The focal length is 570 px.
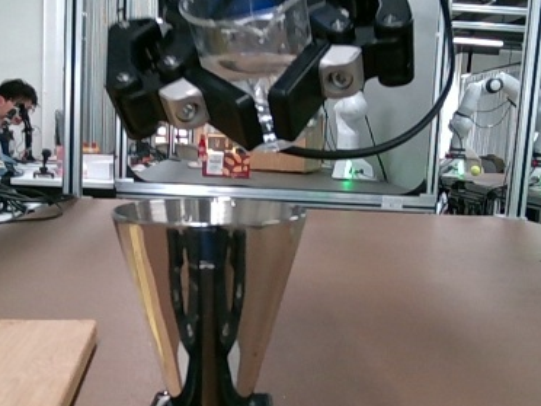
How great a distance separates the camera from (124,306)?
564 mm

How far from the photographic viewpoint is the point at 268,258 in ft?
0.418

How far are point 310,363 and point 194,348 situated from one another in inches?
13.34

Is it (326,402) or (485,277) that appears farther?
(485,277)

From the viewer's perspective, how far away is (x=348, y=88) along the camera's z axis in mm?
284

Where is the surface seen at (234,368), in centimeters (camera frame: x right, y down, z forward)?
(-0.9, 3.9, 13.3)

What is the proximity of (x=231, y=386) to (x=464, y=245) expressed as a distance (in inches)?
39.96

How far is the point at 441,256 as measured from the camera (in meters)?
0.939

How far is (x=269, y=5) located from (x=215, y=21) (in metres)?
0.027

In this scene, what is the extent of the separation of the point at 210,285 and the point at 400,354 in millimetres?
396

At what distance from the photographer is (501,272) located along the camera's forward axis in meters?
0.845

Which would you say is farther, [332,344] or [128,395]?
[332,344]

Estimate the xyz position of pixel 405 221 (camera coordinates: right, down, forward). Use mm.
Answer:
(323, 46, 1371)

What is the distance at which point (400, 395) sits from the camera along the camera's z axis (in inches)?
15.73

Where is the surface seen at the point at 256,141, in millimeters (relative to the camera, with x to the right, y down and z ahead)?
(-7, -31, 284)

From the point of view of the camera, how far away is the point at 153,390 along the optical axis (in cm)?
37.9

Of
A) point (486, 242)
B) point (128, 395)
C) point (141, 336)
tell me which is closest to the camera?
point (128, 395)

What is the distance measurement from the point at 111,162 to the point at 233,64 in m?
1.924

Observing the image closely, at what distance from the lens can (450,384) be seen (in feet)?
1.388

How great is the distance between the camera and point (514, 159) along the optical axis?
159.0cm

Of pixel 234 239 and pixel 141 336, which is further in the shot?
pixel 141 336

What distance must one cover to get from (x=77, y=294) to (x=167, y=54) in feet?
1.239

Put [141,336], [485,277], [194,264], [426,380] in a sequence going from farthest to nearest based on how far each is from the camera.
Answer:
[485,277]
[141,336]
[426,380]
[194,264]
